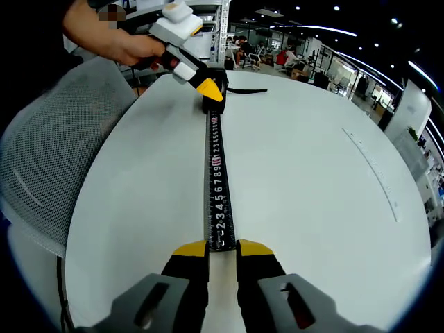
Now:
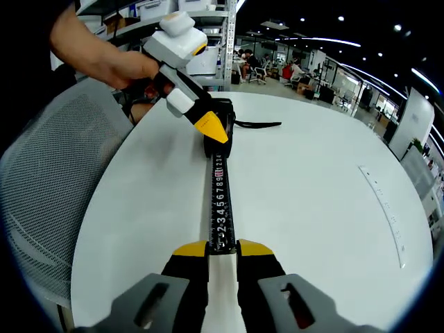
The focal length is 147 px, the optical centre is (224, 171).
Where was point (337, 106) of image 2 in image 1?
[332, 92]
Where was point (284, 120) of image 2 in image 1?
[271, 91]
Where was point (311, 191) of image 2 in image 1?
[293, 137]
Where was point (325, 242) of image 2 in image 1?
[310, 174]
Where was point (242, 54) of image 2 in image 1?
[236, 40]
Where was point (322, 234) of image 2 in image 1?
[306, 167]
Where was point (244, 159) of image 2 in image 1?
[234, 113]
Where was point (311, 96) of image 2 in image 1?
[305, 81]
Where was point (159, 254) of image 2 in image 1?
[162, 177]
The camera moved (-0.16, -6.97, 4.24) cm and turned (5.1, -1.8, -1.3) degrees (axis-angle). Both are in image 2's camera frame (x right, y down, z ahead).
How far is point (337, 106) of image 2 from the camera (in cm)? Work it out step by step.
In image 1: (332, 92)
Lens distortion: too large to triangulate
Depth ~ 349.9 cm
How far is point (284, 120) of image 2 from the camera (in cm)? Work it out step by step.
In image 1: (271, 91)
Lens distortion: too large to triangulate
Depth ~ 37.6 cm
